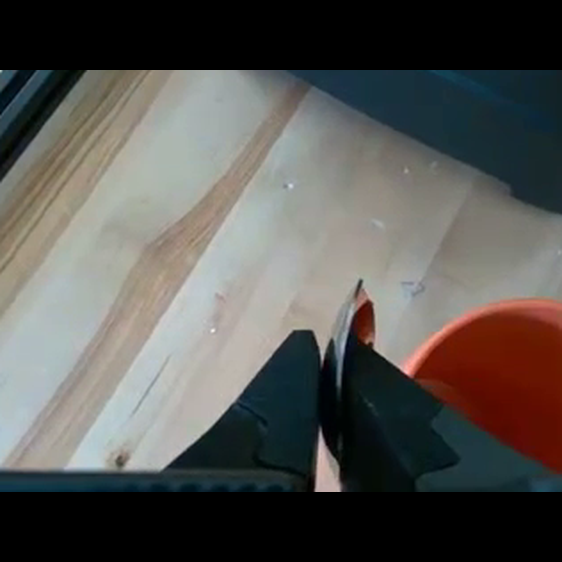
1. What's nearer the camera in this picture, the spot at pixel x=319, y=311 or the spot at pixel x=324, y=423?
the spot at pixel x=324, y=423
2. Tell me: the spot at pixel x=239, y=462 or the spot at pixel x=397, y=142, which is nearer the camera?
the spot at pixel x=239, y=462
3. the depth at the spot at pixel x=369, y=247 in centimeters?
25.8 cm
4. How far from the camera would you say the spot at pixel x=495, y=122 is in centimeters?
22.3 cm
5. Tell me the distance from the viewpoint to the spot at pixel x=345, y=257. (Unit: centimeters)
25.7 cm
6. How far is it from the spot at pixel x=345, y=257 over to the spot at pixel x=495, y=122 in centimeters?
8.3 cm
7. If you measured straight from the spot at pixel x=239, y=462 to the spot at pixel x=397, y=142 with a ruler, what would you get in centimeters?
23.3 cm
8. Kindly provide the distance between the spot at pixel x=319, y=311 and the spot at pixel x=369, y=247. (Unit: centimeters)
3.7 cm
